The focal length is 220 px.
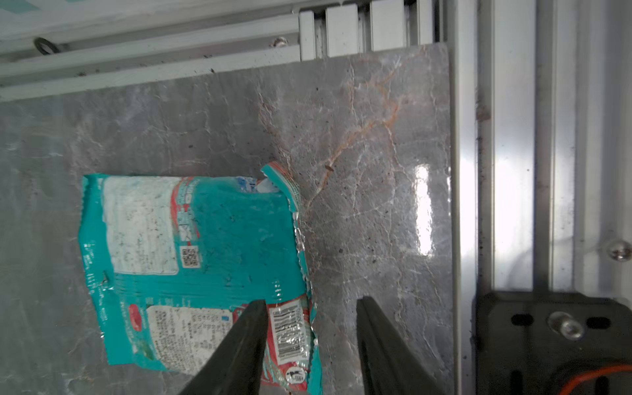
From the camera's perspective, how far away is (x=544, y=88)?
119 mm

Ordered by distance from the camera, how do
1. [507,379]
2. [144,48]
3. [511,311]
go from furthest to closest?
[144,48] > [511,311] > [507,379]

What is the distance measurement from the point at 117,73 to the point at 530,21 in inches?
10.62

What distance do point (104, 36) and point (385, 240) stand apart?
0.256 m

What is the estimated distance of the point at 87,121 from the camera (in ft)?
0.542

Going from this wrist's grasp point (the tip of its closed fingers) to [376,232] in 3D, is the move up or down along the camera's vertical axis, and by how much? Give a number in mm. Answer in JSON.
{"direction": "up", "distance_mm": 27}

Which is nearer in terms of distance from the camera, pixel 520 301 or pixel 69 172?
pixel 520 301

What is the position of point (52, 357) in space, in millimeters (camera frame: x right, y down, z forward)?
(-214, 128, 183)

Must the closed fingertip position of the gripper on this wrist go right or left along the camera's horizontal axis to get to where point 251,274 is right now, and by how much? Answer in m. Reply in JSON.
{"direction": "left", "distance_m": 0.033}

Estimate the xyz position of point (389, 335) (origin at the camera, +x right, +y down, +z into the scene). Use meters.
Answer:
(0.025, 0.043, 0.071)

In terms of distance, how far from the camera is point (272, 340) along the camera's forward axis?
0.124 metres

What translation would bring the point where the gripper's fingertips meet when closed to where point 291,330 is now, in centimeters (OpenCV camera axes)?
(-1.1, 2.2, 2.8)

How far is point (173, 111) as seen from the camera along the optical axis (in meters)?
0.153

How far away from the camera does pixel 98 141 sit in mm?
164

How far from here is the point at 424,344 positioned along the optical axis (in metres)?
0.133

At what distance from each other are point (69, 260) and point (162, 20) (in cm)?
18.9

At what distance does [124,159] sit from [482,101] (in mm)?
237

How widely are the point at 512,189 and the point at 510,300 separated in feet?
0.193

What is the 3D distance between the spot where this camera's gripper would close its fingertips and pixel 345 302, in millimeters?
56

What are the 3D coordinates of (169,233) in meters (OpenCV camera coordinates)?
(-0.081, 0.022, 0.126)

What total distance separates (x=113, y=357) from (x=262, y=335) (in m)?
0.152

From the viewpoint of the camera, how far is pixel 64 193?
0.564 feet

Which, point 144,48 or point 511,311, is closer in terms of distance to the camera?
point 511,311

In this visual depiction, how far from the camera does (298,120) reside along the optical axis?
5.56 inches

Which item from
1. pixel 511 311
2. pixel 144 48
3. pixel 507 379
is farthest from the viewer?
pixel 144 48

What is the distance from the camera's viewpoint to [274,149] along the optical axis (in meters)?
0.145
